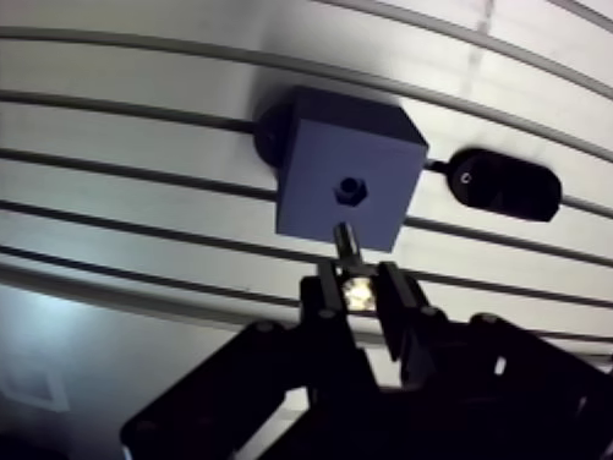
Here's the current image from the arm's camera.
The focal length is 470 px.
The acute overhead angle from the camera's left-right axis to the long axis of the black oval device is 7°.
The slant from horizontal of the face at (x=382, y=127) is 89°.
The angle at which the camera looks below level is 57°.
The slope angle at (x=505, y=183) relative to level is 26°.
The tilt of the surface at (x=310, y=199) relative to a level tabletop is 1°.
